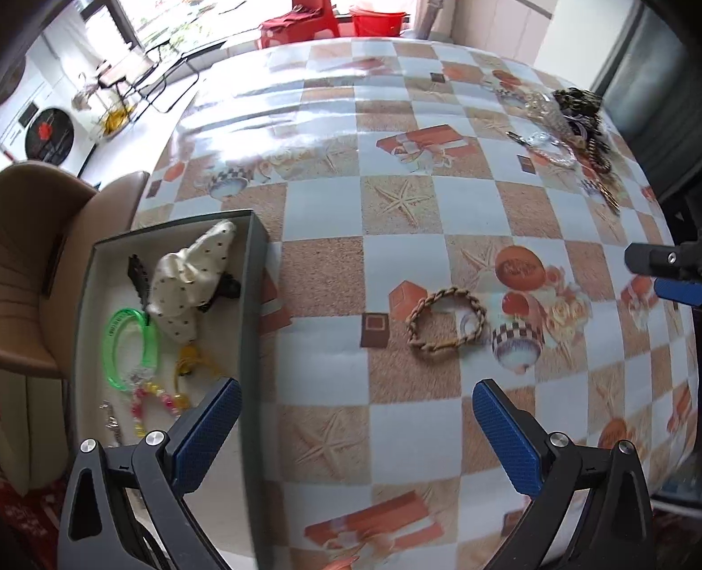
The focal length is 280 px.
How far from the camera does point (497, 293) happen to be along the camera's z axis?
7.92 inches

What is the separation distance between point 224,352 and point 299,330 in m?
0.062

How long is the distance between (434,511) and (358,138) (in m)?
0.346

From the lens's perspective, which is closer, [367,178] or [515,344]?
[515,344]

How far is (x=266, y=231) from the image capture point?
0.222 m

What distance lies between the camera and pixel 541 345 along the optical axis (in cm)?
18.5

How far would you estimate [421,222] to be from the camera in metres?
0.224

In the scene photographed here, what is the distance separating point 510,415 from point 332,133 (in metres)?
0.289

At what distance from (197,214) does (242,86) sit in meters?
0.237

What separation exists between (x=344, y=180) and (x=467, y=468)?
0.863 ft

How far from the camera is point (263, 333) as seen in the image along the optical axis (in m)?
0.201

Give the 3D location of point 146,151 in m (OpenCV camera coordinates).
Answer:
(-1.185, -0.799, 1.139)

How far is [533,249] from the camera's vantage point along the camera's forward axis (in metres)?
0.212

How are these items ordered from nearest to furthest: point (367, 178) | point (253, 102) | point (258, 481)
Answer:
point (258, 481)
point (367, 178)
point (253, 102)

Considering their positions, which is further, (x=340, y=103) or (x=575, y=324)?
(x=340, y=103)

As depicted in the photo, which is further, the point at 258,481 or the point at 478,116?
the point at 478,116

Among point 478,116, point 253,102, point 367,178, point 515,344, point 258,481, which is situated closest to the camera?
point 258,481

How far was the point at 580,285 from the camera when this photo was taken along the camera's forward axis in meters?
0.199

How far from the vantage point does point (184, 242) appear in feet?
0.705

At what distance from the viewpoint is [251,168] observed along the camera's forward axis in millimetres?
255

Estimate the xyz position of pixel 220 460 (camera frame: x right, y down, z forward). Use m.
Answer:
(-0.103, 0.134, 0.165)

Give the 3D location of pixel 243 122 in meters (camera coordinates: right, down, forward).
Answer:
(-0.134, -0.205, 0.283)

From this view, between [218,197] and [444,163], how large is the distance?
22.7 centimetres
